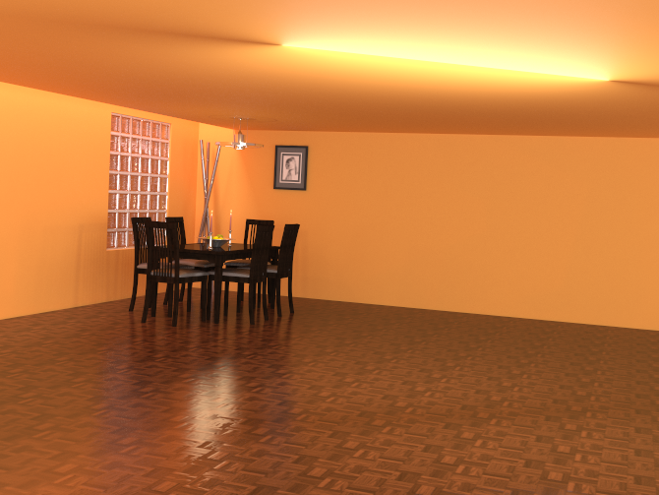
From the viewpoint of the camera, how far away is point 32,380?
460cm

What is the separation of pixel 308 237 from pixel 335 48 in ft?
16.8

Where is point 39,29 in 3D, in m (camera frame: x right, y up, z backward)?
(-1.26, 0.95, -3.75)

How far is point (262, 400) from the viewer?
4439 millimetres

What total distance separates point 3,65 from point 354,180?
4391 millimetres

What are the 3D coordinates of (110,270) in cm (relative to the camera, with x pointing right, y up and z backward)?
(-200, -21, -793)

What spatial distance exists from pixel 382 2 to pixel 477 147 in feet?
18.2

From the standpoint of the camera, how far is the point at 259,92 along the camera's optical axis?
5711 mm

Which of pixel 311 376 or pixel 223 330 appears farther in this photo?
pixel 223 330

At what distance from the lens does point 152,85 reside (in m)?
5.59

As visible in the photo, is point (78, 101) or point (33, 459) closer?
point (33, 459)

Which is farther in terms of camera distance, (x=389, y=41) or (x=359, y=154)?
(x=359, y=154)

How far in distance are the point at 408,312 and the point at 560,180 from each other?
1859 millimetres

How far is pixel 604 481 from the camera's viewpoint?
3.41 meters

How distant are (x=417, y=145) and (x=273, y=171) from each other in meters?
1.54

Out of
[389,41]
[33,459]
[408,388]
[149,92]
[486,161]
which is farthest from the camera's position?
[486,161]

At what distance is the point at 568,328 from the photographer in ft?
25.5

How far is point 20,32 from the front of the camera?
12.7 feet

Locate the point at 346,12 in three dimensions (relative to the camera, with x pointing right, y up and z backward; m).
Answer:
(0.06, 0.85, -3.15)

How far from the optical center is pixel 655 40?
135 inches

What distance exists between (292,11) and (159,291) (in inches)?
236

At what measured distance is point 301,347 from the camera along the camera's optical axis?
603cm

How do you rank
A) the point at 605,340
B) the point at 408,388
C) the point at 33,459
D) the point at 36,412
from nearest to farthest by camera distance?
the point at 33,459, the point at 36,412, the point at 408,388, the point at 605,340
